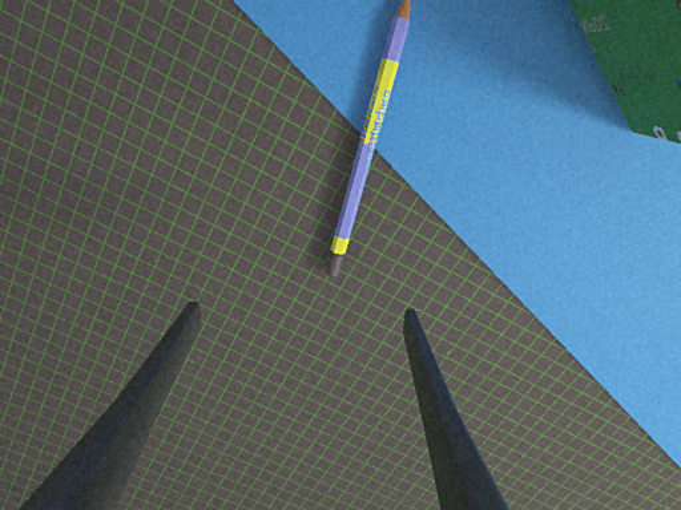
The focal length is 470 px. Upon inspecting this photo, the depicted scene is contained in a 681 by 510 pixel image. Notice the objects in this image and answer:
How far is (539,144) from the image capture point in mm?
234

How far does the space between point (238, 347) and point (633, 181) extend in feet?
0.773

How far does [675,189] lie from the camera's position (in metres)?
0.242

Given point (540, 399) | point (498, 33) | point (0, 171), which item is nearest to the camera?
point (498, 33)

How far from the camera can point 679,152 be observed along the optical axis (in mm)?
234

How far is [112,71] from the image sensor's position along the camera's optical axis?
0.738ft

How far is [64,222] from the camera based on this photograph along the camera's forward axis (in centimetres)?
25.4

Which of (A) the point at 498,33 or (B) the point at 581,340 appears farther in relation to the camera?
(B) the point at 581,340

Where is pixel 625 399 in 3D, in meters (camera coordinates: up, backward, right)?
(-0.090, -0.292, 0.178)

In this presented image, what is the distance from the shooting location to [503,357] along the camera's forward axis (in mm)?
284

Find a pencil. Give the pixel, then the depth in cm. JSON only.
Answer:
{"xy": [369, 136], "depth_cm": 22.6}

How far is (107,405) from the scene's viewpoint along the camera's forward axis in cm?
30.1

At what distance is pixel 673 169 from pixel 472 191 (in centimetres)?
10.1

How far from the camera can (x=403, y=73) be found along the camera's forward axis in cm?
22.2

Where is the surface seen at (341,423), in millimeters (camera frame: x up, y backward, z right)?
(-109, -304, 0)

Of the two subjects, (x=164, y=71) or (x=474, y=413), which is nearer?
(x=164, y=71)

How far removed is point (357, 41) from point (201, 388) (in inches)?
8.69

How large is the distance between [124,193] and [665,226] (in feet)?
0.944
